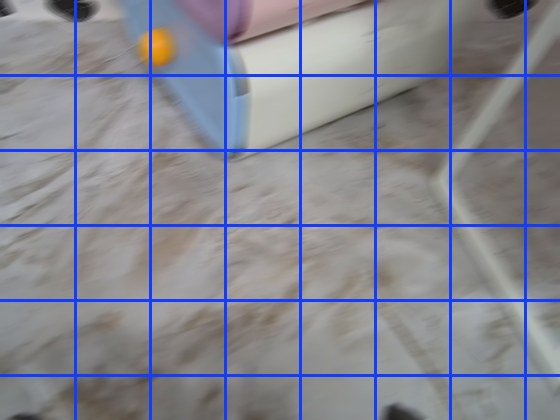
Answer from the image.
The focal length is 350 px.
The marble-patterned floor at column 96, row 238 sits 196 millimeters from the camera.
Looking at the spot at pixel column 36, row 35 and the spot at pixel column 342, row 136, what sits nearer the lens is the spot at pixel column 342, row 136.
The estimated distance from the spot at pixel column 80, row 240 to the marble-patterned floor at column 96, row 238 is 9 millimeters.
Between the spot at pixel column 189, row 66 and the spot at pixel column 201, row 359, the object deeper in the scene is the spot at pixel column 189, row 66.
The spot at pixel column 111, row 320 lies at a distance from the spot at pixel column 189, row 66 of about 159 millimeters.
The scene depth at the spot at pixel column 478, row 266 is 226 millimeters.
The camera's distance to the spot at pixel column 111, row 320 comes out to 169 millimeters.
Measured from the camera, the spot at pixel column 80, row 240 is 194 millimeters away.
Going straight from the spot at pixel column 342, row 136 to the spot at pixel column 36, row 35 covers 319 millimeters.
